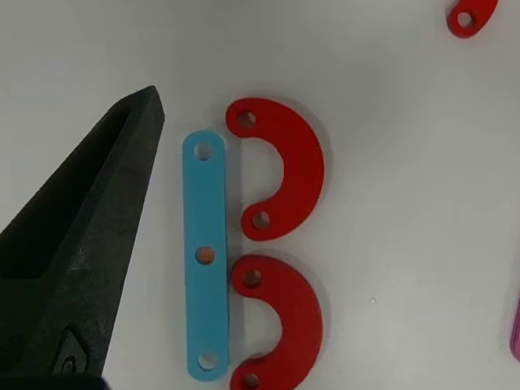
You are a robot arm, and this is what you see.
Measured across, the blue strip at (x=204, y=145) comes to 2.1 centimetres.
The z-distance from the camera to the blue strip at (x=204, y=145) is 27.1 centimetres.
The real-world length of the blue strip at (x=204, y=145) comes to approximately 11.9 centimetres.
